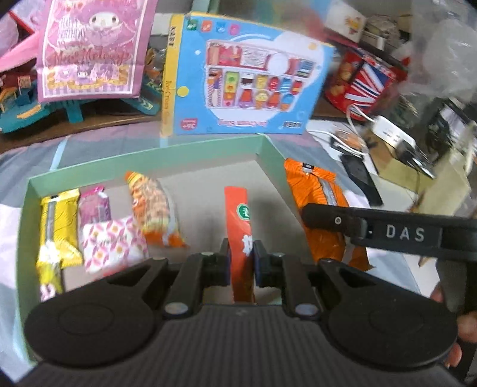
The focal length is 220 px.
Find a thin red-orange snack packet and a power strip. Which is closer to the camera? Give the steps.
Thin red-orange snack packet: at (237, 214), depth: about 14.2 cm
Power strip: at (383, 128), depth: about 52.6 cm
Comparison: 14.2 < 52.6
Closer: thin red-orange snack packet
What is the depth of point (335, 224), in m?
0.14
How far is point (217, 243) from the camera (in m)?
0.27
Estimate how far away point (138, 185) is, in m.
0.24
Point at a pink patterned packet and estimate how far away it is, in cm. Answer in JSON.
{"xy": [93, 43], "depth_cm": 22.6}
